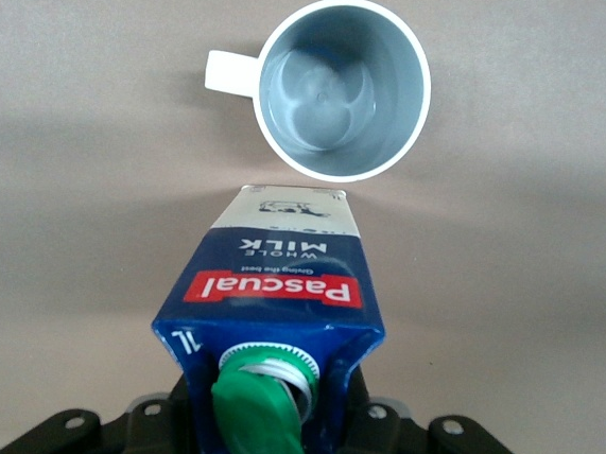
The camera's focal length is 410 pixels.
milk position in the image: (273, 294)
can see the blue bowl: no
